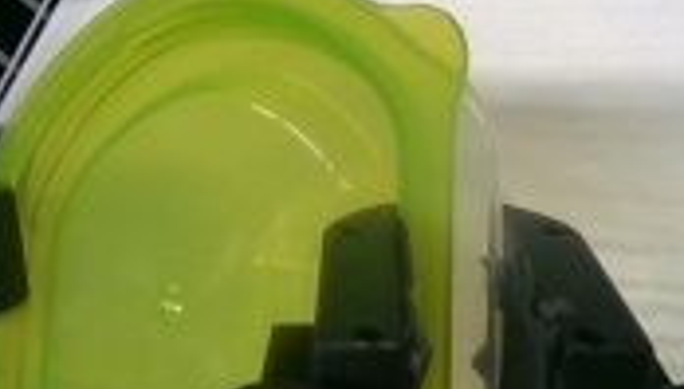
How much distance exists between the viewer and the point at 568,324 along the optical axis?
0.075 m

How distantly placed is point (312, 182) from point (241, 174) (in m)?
0.013

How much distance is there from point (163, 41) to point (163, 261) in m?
0.036

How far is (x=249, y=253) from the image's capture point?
14.0 centimetres

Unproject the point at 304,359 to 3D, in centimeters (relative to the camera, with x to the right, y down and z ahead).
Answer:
(-0.4, 1.7, 8.6)

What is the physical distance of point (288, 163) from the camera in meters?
0.138

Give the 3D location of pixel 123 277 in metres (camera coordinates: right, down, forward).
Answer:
(-0.037, 0.014, 0.145)

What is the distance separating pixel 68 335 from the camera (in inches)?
5.75

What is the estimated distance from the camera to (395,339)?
0.076 metres

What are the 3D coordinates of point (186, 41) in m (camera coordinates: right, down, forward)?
(-0.025, -0.024, 0.139)

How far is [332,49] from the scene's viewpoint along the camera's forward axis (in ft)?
0.417

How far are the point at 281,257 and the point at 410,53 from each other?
41 mm

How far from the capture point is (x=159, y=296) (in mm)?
143

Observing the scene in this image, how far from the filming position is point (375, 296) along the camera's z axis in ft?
0.280

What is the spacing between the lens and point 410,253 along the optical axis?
10.0cm

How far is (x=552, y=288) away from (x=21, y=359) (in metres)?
0.100

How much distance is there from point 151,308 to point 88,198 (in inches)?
0.87
